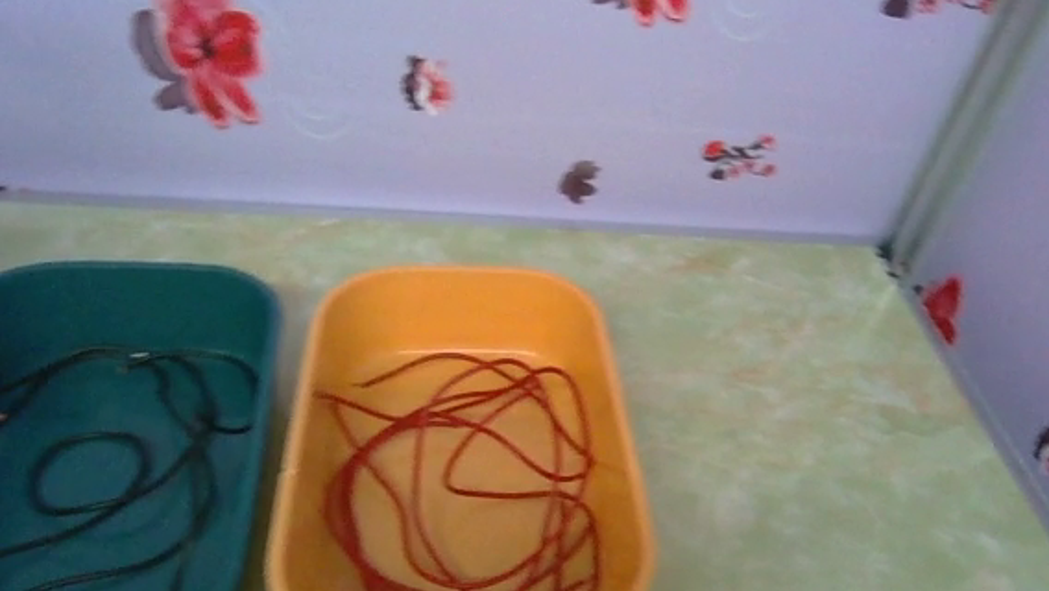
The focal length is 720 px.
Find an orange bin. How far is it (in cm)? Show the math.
Pixel: (619, 455)
Endpoints: (281, 478), (639, 478)
Span in the image = 639 - 281 = 358 px
Physical span ≈ 16.4 cm
Distance = focal length * physical span / span in the image = 720 * 16.4 / 358 = 33.0 cm
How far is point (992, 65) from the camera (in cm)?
55.9
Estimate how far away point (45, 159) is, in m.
0.556
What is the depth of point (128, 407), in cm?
40.8
